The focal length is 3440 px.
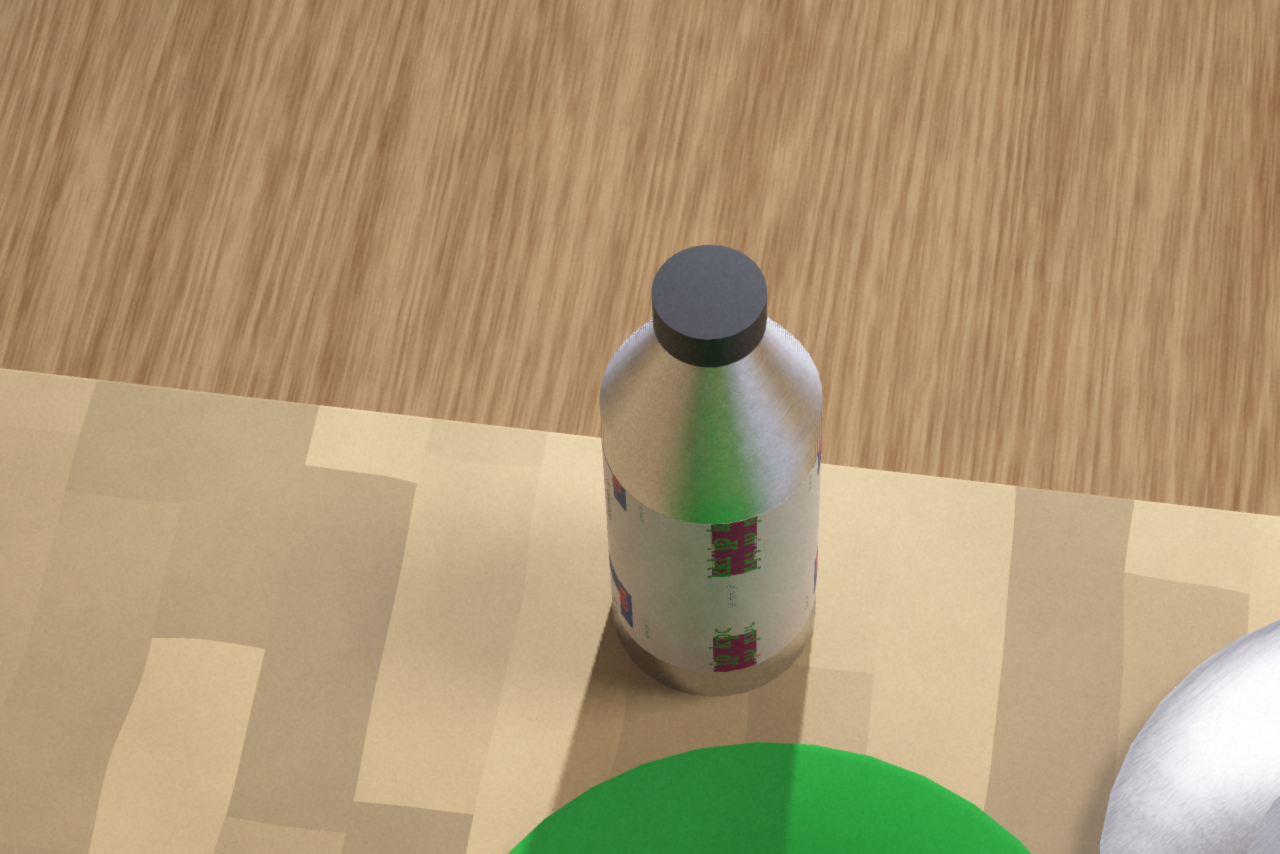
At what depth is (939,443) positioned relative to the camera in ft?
6.78

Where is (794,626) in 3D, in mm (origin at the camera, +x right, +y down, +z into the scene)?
(45, 58, 999)

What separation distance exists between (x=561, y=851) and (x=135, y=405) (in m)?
0.21

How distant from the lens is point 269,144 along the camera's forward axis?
220.3 centimetres

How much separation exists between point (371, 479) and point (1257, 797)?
284 mm

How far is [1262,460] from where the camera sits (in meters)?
2.05

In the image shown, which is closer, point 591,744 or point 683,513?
point 683,513

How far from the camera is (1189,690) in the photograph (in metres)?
0.99

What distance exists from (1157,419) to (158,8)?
2.337ft

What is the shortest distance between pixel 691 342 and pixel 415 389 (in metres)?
1.22

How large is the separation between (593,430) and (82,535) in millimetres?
1040

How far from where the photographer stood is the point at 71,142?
2208mm

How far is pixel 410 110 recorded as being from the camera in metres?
2.21

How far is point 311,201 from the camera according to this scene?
7.143 ft

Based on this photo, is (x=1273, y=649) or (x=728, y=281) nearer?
(x=728, y=281)

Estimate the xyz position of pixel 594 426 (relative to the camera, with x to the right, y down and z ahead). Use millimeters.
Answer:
(-28, 0, 2079)

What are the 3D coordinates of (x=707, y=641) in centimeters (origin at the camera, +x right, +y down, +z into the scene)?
(1.9, 6.1, 98.4)

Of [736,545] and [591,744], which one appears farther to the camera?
[591,744]

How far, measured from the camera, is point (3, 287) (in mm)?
2147

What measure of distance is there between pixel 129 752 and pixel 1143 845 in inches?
11.61

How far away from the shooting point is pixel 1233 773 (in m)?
0.98
